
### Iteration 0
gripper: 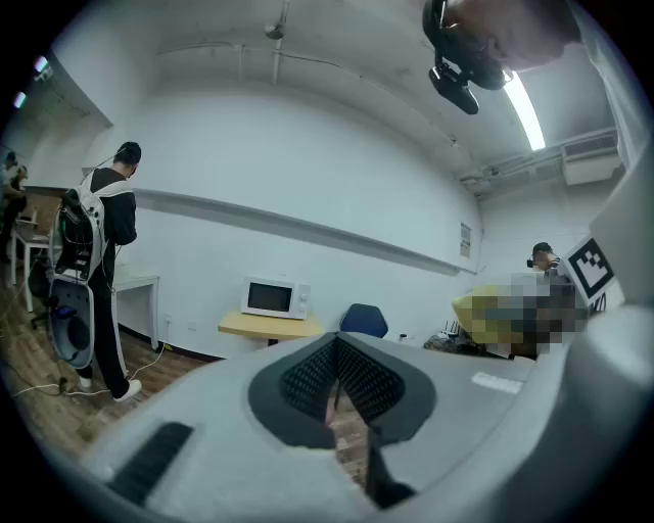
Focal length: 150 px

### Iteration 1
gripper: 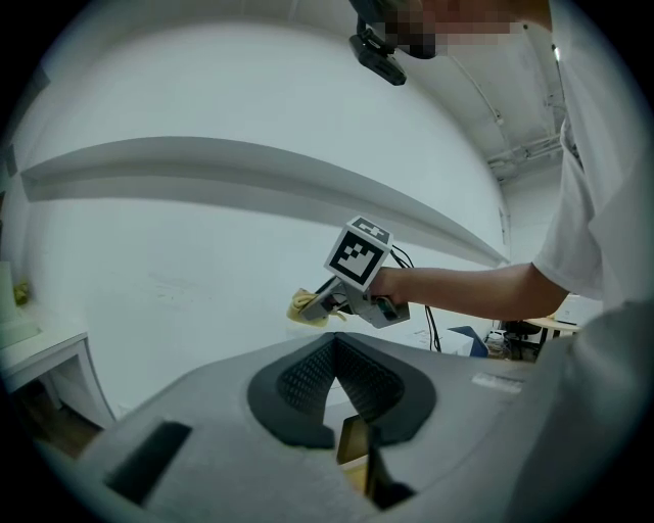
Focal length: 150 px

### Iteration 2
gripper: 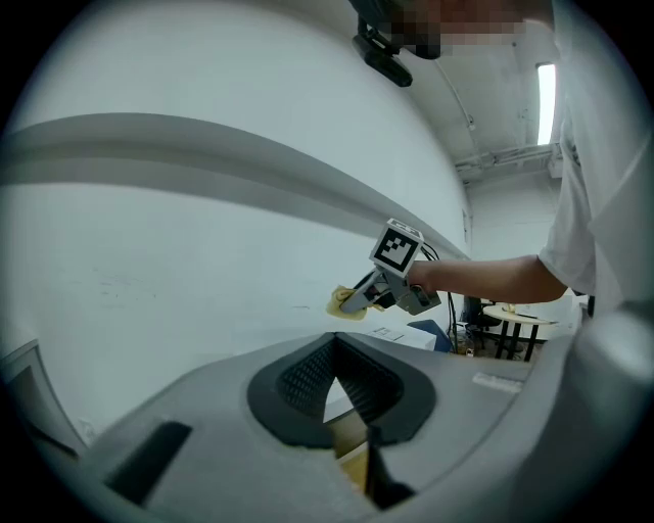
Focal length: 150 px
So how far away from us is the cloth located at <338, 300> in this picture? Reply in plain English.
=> The distance from the camera to the cloth located at <338, 300> is 0.31 metres.
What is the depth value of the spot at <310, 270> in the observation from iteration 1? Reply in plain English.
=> Seen from the camera, the spot at <310, 270> in the observation from iteration 1 lies at a depth of 0.58 metres.
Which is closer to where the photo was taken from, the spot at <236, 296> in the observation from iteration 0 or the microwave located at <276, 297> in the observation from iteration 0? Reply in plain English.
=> Between the spot at <236, 296> in the observation from iteration 0 and the microwave located at <276, 297> in the observation from iteration 0, the one more in the foreground is the microwave located at <276, 297> in the observation from iteration 0.
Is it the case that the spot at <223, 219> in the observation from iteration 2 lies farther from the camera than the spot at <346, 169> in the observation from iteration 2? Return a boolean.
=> false
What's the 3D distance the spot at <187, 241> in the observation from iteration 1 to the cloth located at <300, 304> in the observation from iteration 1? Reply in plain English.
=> The spot at <187, 241> in the observation from iteration 1 and the cloth located at <300, 304> in the observation from iteration 1 are 0.50 metres apart.
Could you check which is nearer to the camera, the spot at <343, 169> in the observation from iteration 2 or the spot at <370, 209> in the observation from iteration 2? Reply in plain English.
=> Between the spot at <343, 169> in the observation from iteration 2 and the spot at <370, 209> in the observation from iteration 2, the lens is nearest to the spot at <343, 169> in the observation from iteration 2.
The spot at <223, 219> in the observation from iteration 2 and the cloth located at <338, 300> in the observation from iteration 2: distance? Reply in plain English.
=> The direct distance between the spot at <223, 219> in the observation from iteration 2 and the cloth located at <338, 300> in the observation from iteration 2 works out to 0.45 metres.
